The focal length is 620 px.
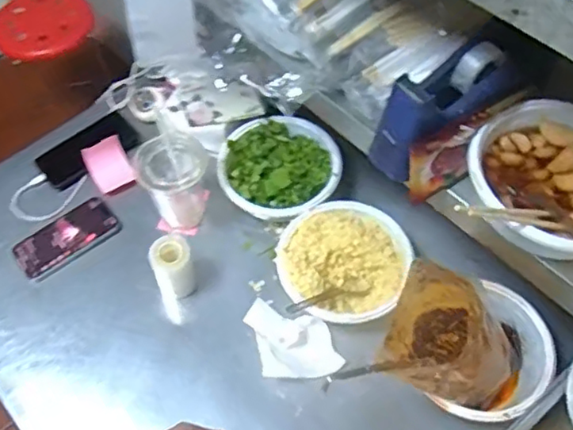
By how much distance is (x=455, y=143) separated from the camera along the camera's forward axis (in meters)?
0.600

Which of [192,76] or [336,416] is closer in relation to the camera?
[336,416]

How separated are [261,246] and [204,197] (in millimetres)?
128

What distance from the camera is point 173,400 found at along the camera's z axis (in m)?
0.766

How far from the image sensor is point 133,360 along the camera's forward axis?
78.5cm

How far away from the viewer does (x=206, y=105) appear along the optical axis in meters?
0.912

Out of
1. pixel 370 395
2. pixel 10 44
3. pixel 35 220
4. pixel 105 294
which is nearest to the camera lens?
pixel 370 395

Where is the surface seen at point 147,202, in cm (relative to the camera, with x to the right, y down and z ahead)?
(-20.5, -1.8, 90.5)

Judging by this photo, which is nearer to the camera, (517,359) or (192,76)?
(517,359)

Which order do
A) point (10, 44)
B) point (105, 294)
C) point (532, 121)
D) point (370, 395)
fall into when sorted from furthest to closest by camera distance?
point (10, 44)
point (105, 294)
point (370, 395)
point (532, 121)

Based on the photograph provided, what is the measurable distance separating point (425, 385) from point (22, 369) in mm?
501

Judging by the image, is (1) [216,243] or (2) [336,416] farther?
(1) [216,243]

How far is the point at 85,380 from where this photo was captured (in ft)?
2.535

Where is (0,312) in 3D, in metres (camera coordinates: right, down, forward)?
(-0.385, 0.132, 0.821)

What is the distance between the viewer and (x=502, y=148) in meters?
0.630

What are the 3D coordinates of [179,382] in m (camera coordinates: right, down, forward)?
(-0.135, 0.210, 0.776)

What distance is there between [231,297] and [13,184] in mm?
395

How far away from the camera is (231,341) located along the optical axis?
31.51 inches

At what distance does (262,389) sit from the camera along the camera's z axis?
0.770 metres

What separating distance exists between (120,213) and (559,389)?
0.609 meters

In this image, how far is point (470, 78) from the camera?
613 mm

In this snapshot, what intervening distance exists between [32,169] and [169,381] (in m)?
0.412

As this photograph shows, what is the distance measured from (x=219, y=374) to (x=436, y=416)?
0.872 ft
